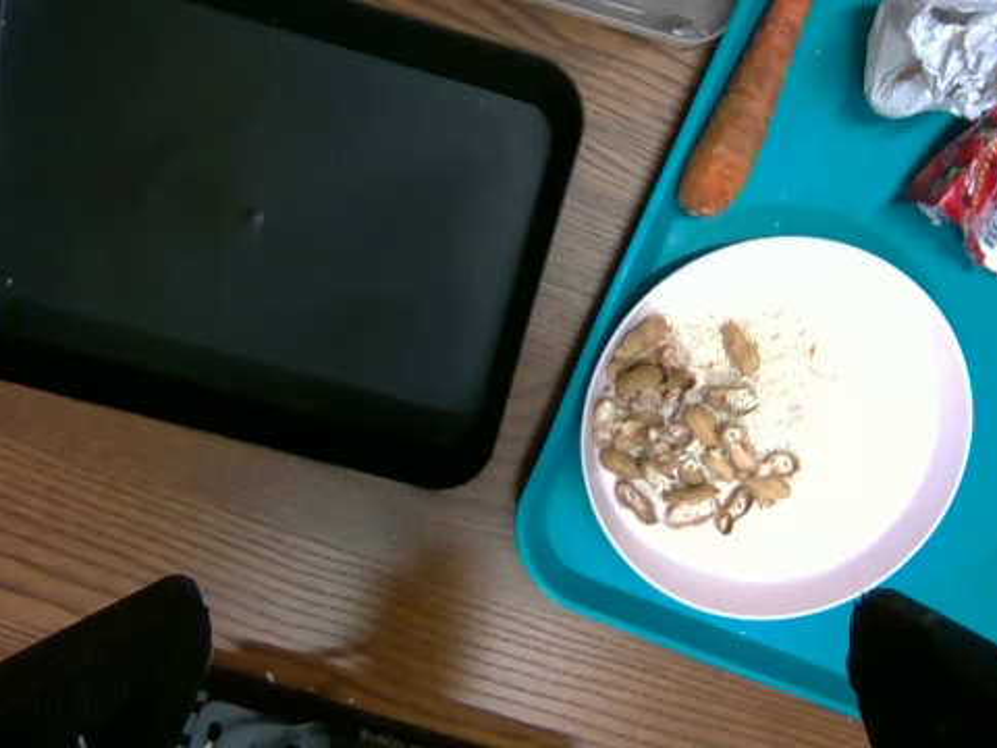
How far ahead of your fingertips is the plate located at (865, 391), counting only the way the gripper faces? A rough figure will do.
9 in.

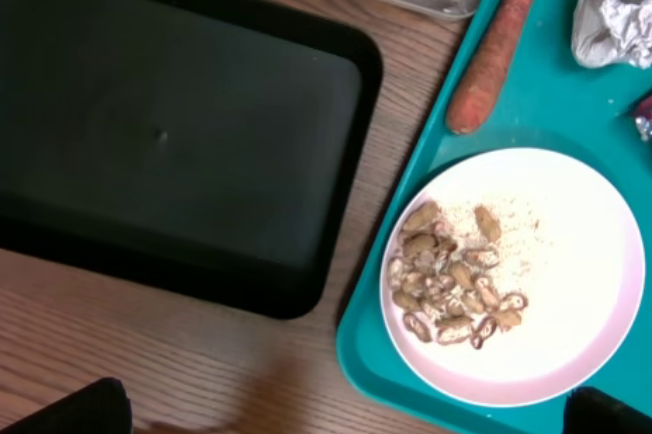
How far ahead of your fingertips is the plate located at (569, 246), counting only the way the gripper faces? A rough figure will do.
9 in.

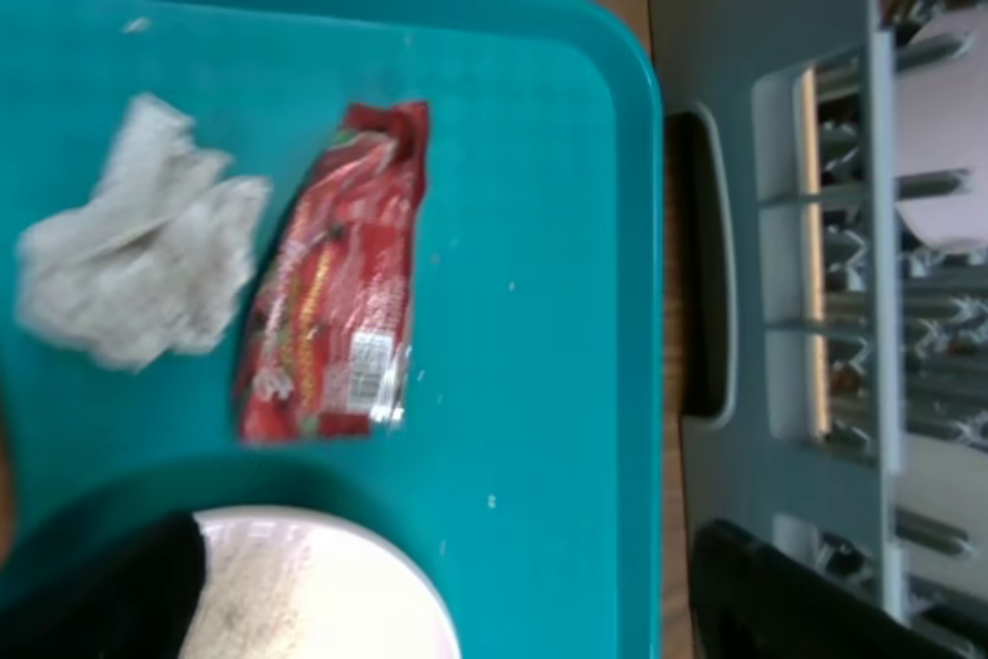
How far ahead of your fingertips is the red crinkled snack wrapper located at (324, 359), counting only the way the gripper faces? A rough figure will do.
5 in.

